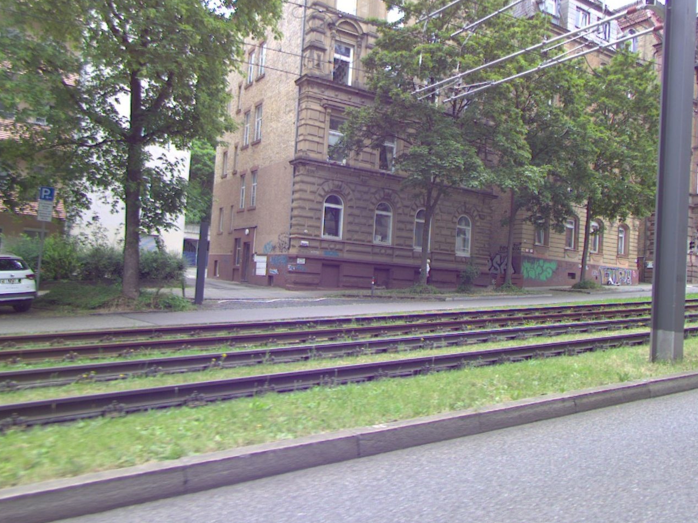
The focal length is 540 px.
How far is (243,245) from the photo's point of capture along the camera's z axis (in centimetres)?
3083

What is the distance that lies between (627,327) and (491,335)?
3550mm

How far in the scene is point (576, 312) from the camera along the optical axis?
13.4 m

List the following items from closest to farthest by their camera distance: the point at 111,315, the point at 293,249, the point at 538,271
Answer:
1. the point at 111,315
2. the point at 293,249
3. the point at 538,271

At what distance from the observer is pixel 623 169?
32.1 metres

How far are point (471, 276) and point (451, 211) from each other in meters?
3.77

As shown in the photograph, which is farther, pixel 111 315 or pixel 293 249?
pixel 293 249

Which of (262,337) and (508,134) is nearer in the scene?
(262,337)

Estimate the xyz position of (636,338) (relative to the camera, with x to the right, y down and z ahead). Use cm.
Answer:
(496, 129, 955)

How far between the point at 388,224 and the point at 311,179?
502 cm

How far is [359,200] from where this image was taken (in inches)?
1057

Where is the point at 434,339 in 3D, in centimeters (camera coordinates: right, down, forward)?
(146, 128, 930)

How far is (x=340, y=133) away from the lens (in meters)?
23.1

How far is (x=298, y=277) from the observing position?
25.1 m

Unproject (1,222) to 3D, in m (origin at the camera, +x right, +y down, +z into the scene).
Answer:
(-14.88, -1.59, 22.51)

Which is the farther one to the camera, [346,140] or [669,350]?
[346,140]

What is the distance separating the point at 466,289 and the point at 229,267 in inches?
595

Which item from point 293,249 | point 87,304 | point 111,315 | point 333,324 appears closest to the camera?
point 333,324

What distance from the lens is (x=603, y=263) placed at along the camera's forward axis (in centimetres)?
3787

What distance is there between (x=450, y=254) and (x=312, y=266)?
8830 millimetres

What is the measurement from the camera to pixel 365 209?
27123 mm

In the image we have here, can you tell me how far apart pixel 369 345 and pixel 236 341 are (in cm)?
215

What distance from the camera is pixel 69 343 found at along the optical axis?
7345mm
